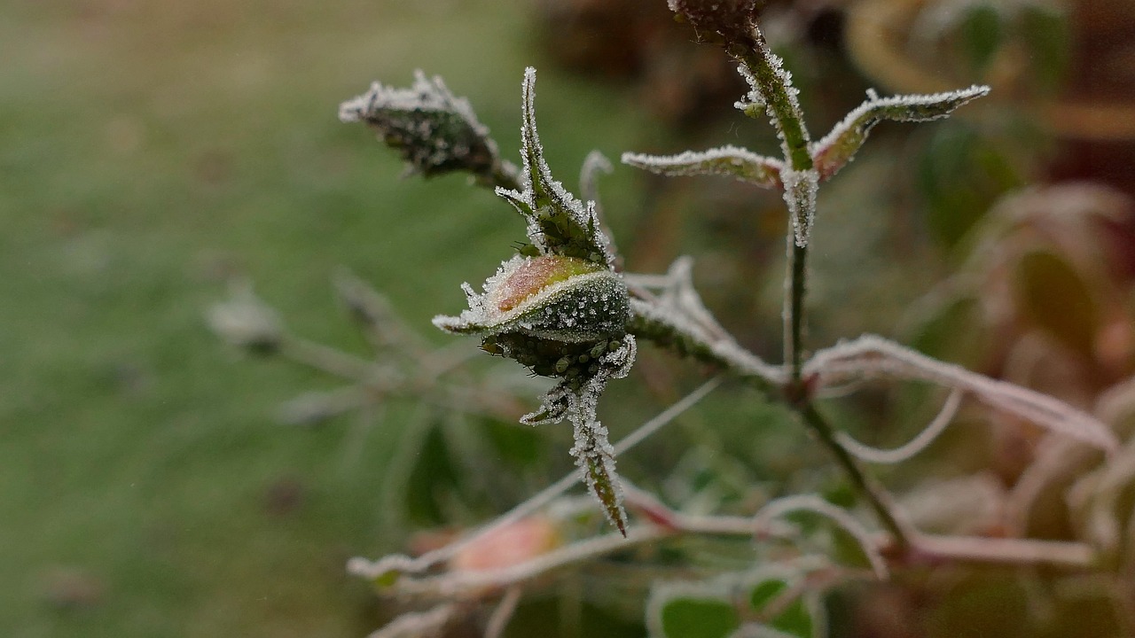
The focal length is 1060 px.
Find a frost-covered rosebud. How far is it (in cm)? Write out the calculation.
Pixel: (559, 310)
Opposite edges: (526, 72), (624, 532)
Span in the image = √((624 - 526)² + (532 - 72)²) = 470 px
Actual span ≈ 4.6 cm
Distance from the camera = focal length · actual span / span in the image = 1060 · 4.6 / 470 = 10.4 cm
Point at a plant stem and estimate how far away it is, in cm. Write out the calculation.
Pixel: (798, 161)
Opposite edges: (754, 25), (798, 383)
Span in the image = √((798 - 754)² + (383 - 25)²) = 361 px
Actual span ≈ 3.6 cm
Distance from the camera = focal length · actual span / span in the image = 1060 · 3.6 / 361 = 10.6 cm
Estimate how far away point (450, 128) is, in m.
0.13
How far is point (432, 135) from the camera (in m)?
0.13
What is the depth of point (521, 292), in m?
0.10
